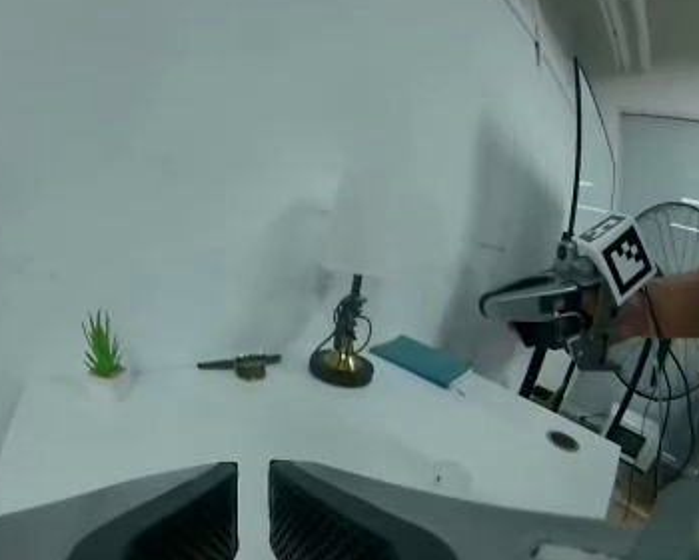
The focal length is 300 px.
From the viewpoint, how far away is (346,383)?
0.557 m

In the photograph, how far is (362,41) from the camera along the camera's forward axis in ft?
2.097

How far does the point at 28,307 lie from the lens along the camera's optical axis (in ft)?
0.941

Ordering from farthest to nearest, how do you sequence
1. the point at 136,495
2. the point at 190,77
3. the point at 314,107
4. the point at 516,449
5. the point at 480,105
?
the point at 480,105, the point at 314,107, the point at 516,449, the point at 190,77, the point at 136,495

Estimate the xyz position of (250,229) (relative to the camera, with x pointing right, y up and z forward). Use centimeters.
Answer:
(-17.7, 9.7, 53.1)

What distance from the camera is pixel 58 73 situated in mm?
266

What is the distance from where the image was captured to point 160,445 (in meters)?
0.290

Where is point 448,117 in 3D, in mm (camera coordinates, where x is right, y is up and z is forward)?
(318, 492, 902)

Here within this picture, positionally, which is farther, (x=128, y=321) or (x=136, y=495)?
(x=128, y=321)

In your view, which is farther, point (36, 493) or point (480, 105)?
point (480, 105)

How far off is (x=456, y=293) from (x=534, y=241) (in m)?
0.815

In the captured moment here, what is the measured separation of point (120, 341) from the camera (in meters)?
0.397

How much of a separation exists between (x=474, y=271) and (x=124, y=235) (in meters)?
1.128

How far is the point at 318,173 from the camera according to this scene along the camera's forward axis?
613 millimetres

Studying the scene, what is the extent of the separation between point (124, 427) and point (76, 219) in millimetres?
321

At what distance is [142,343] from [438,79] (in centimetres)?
103.5

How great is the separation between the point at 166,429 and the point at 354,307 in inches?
15.11

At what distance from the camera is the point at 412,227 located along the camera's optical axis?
0.855 meters

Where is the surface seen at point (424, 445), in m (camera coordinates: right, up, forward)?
(0.123, -0.242, 0.428)

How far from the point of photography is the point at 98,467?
22.0 centimetres

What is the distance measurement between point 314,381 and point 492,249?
985mm

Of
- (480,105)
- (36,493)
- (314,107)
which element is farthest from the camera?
(480,105)

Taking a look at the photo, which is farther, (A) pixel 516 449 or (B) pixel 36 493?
(A) pixel 516 449
